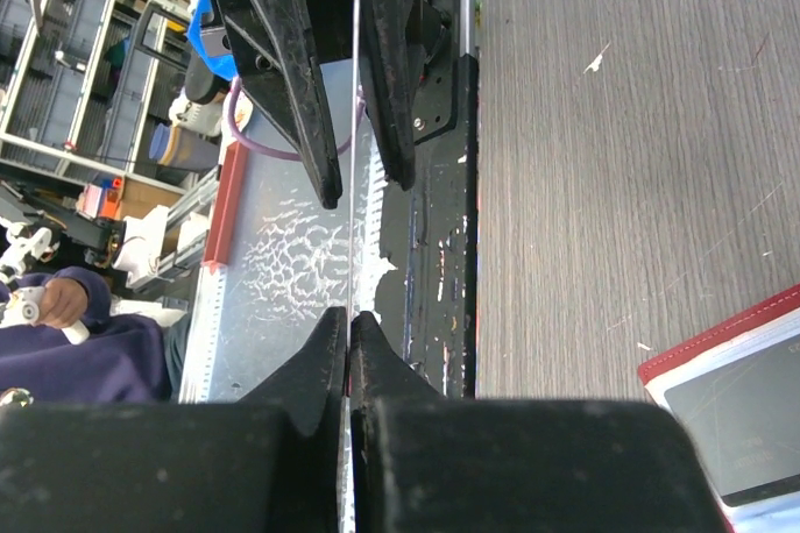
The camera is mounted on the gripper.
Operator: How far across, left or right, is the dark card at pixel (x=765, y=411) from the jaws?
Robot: right: 178 mm
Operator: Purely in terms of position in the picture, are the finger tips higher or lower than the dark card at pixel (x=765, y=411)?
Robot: higher
